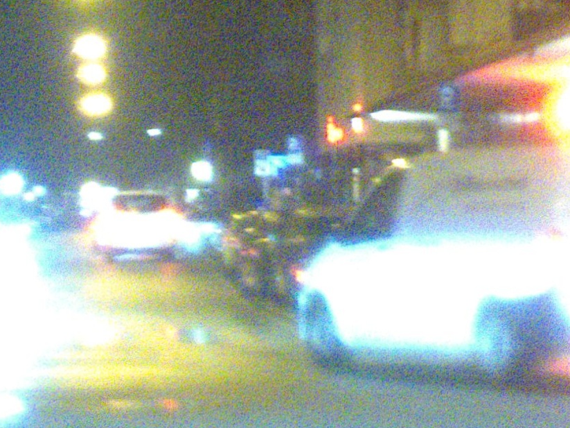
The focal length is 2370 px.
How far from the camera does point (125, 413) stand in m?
14.3

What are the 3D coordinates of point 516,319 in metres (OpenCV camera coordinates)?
(1.70, 0.77, 17.47)

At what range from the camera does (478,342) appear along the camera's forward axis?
60.0ft

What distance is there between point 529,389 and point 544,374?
226mm

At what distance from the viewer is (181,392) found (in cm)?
1675

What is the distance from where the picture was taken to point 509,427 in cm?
1374

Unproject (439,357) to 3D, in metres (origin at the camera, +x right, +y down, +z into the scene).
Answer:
(1.24, 1.14, 19.07)

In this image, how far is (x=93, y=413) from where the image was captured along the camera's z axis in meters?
14.5

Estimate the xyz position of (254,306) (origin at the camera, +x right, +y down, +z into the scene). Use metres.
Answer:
(-0.44, 1.33, 34.39)

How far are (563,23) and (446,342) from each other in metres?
19.3

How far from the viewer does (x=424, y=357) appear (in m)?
19.4

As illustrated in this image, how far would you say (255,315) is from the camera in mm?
34386

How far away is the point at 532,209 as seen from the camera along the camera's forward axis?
1759cm

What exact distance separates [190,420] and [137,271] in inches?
2081

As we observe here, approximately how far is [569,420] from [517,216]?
11.6ft

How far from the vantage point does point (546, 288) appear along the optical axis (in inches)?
676
